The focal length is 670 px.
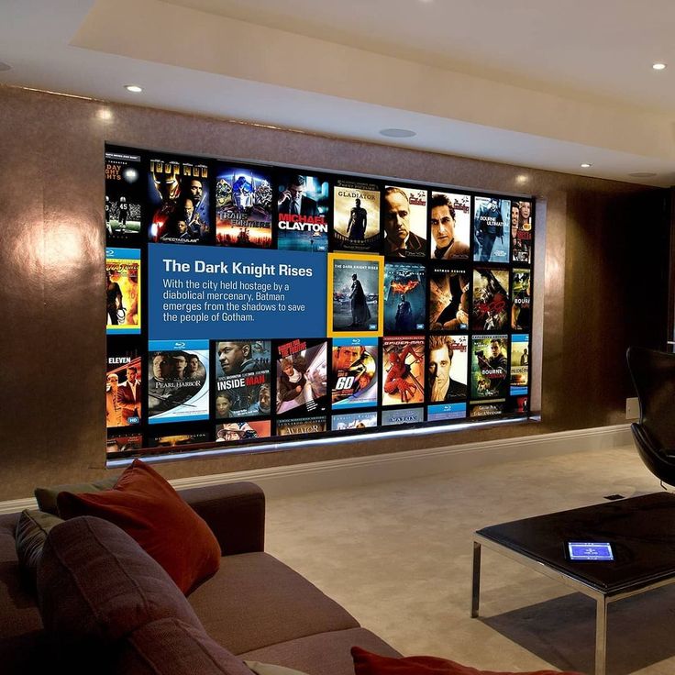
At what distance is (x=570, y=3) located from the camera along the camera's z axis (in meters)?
3.22

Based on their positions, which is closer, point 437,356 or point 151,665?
point 151,665

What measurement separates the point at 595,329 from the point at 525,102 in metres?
2.50

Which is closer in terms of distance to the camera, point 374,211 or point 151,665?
point 151,665

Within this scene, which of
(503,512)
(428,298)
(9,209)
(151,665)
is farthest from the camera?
(428,298)

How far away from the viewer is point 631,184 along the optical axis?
6367mm

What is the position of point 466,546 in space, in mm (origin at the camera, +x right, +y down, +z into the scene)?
(712, 1152, 3721)

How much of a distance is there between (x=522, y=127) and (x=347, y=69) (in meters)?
1.40

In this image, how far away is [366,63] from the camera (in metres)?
3.91

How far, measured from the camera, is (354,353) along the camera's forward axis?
506 centimetres

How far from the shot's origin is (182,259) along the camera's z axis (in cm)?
433

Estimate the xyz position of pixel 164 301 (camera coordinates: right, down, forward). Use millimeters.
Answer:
(-1097, -230, 4273)

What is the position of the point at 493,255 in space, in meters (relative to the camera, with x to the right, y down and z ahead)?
(1.32, -0.69, 5.70)

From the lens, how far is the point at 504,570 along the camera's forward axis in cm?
339

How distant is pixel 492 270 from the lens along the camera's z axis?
18.7 ft

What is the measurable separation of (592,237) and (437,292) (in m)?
1.78

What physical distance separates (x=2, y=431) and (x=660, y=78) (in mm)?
4564

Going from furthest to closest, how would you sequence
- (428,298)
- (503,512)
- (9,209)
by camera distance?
(428,298)
(503,512)
(9,209)

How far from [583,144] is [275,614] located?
4.22 meters

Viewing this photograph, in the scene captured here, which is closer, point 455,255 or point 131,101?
point 131,101

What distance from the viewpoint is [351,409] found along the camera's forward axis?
5.08 meters

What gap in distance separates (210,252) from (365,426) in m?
1.78

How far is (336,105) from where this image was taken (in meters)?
3.95
